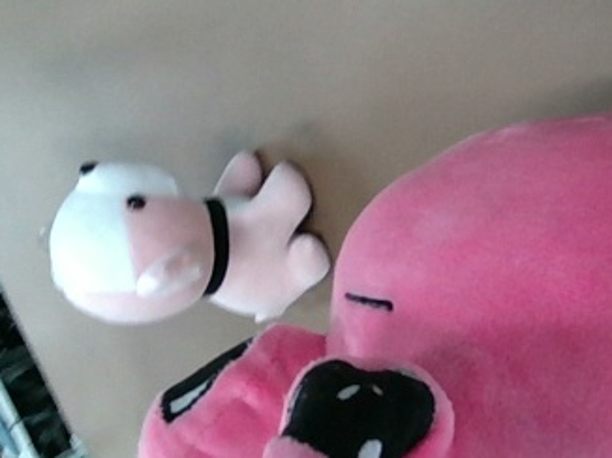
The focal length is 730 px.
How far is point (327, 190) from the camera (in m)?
0.52
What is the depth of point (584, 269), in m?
0.18
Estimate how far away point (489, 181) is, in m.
0.22
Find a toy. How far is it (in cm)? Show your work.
Pixel: (137, 250)
Opposite edges: (49, 239), (312, 235)
Apparent size = sqrt((312 - 49)^2 + (239 - 235)^2) = 263 px
Real size ≈ 18.0 cm
Depth = focal length * real size / apparent size = 730 * 18.0 / 263 = 50.0 cm
